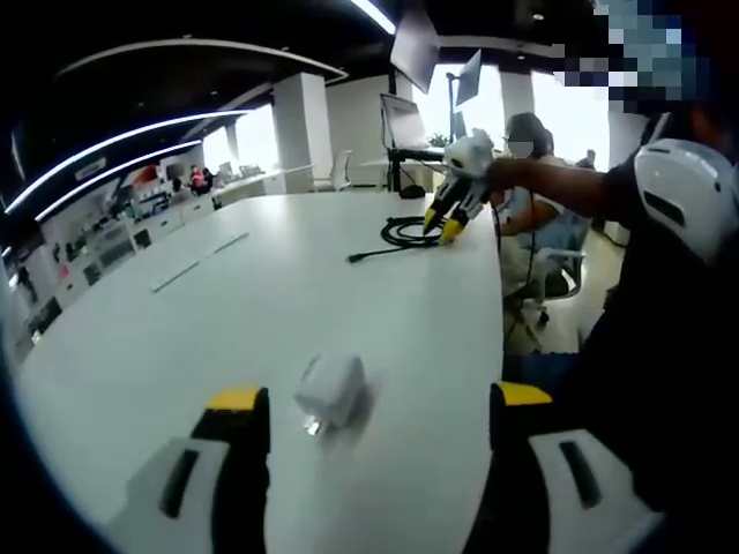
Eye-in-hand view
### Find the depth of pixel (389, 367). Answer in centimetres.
~20.0 centimetres

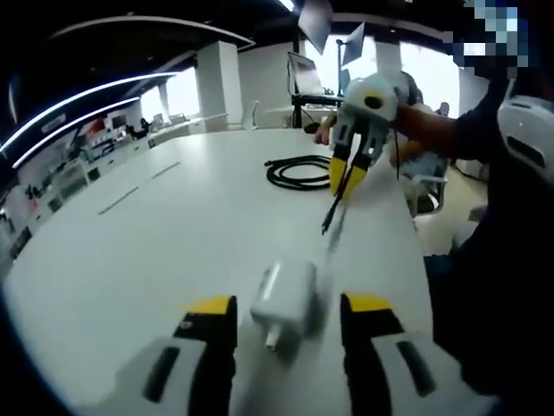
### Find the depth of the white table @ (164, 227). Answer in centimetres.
~23.9 centimetres

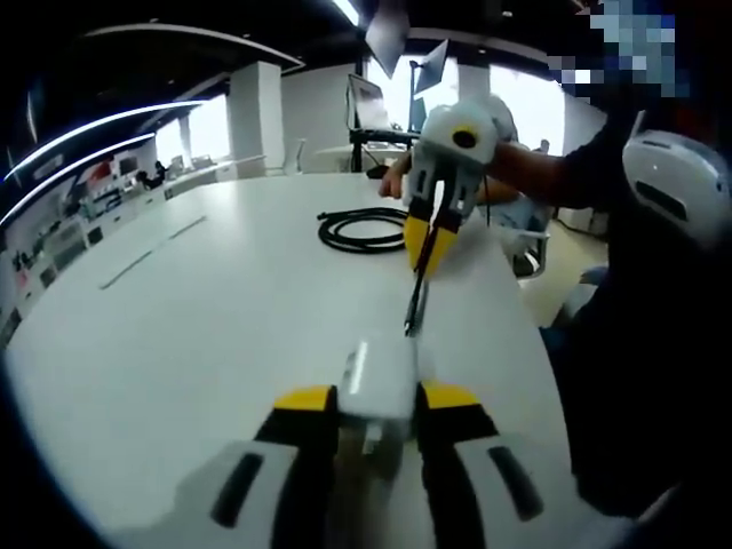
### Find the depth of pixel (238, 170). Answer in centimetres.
~285.4 centimetres

